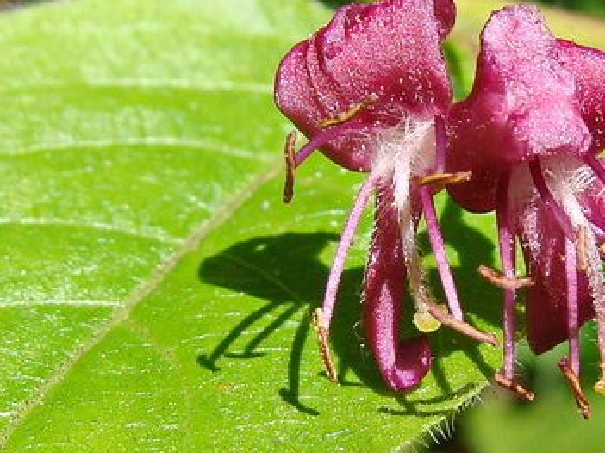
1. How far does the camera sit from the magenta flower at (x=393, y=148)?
The magenta flower at (x=393, y=148) sits about 106 millimetres away.
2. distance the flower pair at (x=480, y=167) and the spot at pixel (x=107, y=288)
That's roughly 20 millimetres.
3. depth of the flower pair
The flower pair sits about 103 millimetres away.
